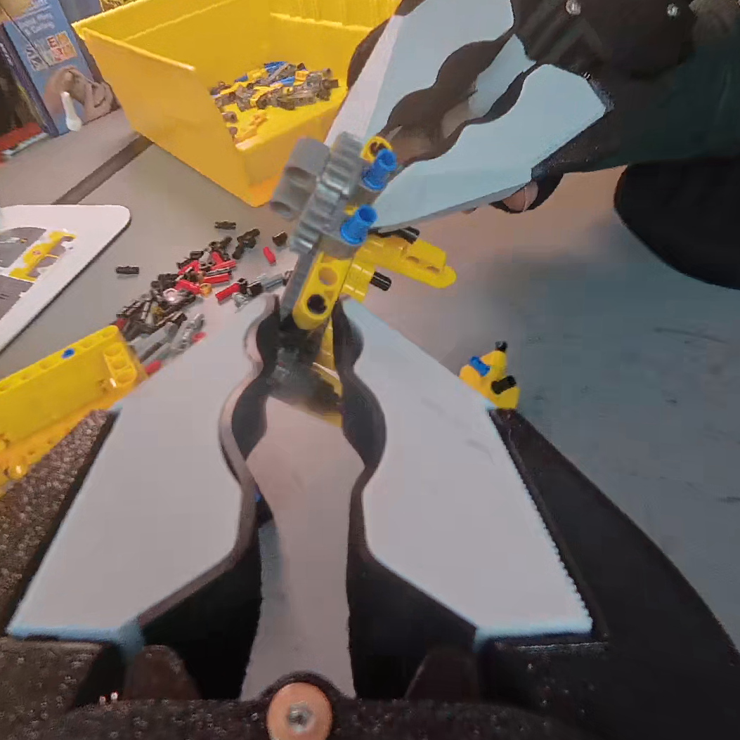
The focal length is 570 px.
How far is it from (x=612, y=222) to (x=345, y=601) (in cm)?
25.4

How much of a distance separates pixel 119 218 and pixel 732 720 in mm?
456

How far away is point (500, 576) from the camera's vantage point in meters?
0.072

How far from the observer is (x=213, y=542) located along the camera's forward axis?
72mm

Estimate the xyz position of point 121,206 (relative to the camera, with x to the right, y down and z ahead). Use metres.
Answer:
(-0.202, -0.133, 0.434)

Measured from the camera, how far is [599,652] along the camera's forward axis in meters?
0.065

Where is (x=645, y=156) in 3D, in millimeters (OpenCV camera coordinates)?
(130, -104, 285)

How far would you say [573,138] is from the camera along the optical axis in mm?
185

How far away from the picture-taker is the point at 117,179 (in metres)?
0.484

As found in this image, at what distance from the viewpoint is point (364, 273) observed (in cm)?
15.9

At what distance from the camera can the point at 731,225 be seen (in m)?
0.281

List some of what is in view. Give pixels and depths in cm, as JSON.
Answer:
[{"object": "grey table", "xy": [736, 415], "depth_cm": 23.0}]

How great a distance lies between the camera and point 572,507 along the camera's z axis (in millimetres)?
82
